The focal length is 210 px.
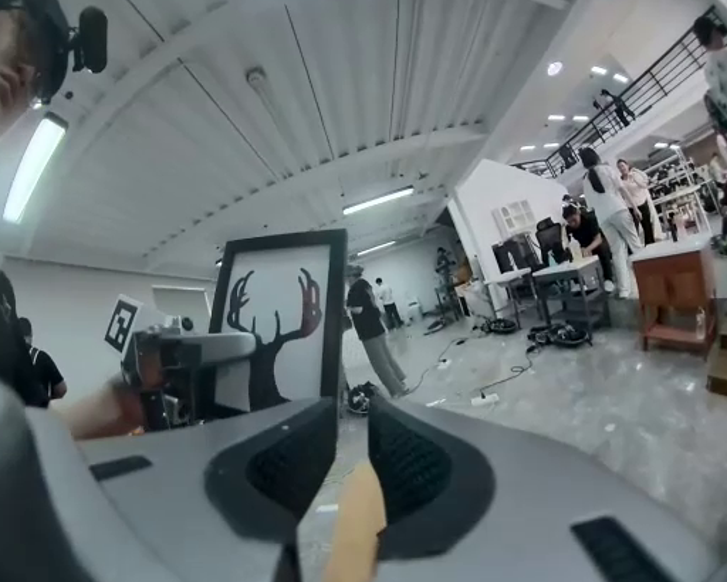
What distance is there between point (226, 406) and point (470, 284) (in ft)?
14.441

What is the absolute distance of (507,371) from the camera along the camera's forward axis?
6.151 ft

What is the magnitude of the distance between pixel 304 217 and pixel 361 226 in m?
1.499

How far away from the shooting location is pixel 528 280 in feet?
9.681

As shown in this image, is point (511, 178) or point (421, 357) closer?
point (421, 357)

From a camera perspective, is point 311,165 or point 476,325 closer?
point 311,165

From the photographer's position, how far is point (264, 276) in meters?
0.225

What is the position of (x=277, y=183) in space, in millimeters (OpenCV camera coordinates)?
(-1075, -1361, 2410)

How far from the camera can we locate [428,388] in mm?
2204

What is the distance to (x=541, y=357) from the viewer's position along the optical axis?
5.938ft

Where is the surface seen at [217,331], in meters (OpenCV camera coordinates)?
(-0.165, 0.046, 0.211)

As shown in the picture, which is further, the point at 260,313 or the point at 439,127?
the point at 439,127

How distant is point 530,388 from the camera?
57.16 inches

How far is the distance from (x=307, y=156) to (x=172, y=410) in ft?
8.693

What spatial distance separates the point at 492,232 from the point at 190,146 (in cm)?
502.7

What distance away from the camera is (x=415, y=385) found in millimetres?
2383

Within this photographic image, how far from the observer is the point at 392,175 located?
3.172m

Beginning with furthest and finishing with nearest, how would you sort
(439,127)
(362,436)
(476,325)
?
(476,325), (439,127), (362,436)

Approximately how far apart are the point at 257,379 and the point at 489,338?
3.481 m

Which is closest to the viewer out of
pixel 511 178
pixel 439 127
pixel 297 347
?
pixel 297 347

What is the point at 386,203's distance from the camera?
4093 millimetres

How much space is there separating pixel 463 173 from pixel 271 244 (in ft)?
13.356

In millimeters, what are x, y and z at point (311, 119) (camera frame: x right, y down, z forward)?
(-477, -1631, 1674)
